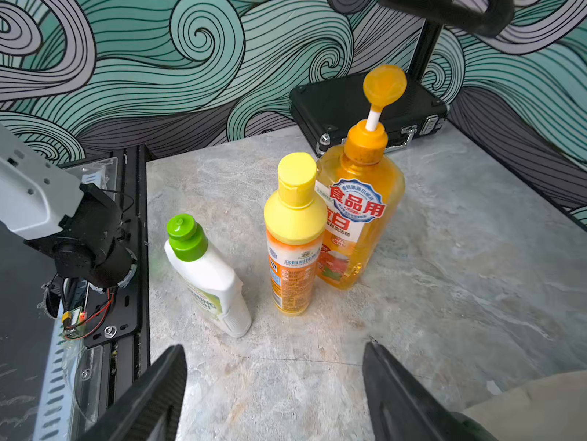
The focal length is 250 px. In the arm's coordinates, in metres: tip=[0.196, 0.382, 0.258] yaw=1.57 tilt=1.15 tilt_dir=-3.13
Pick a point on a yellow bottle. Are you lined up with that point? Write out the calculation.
Yellow bottle: at (296, 208)
Spot straight below the gripper: (273, 411)
Error right in the picture ≈ 0.018 m
Error up in the picture ≈ 0.101 m
Picture right, in the arm's axes = (cos(yaw), sin(yaw)) = (cos(1.57), sin(1.57)) = (0.001, 1.000)
Picture up, in the arm's axes = (-sin(yaw), cos(yaw)) = (-1.000, 0.001)
Move = error right × picture right + error up × picture up = 0.018 × (0.001, 1.000) + 0.101 × (-1.000, 0.001) = (-0.101, 0.018) m
Target = tip + move = (0.196, 0.382) + (-0.101, 0.018) = (0.095, 0.400) m
Distance to move = √((-0.101)² + 0.018²) = 0.103 m
Lined up (within 0.02 m)? 0.103 ≥ 0.02, so no
